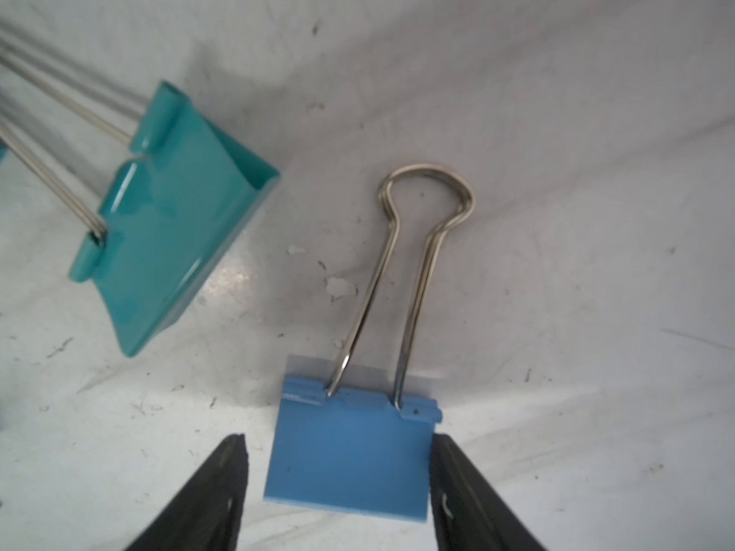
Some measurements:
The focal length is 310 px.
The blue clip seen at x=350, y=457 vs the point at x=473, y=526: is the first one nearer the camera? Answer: no
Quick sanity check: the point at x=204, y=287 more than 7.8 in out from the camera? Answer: no
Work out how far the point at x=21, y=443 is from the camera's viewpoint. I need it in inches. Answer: 4 in
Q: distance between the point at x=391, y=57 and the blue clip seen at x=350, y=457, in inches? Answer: 4 in
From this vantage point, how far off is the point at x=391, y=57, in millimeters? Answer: 62 mm
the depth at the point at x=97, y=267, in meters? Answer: 0.07 m
